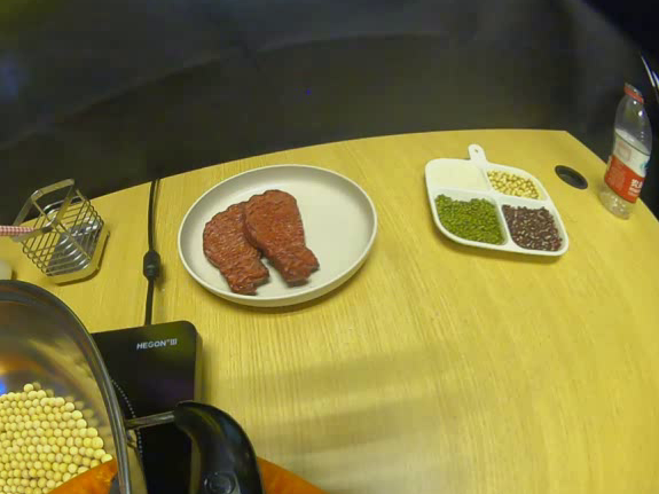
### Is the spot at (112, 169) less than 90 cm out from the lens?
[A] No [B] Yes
B

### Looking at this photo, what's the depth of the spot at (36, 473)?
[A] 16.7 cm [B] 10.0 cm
B

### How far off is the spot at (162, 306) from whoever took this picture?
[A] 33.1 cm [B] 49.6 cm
A

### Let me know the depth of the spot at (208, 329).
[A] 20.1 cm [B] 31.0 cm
B

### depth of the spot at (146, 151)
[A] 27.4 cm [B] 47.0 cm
B

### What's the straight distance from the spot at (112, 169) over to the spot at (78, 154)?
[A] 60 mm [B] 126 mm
A

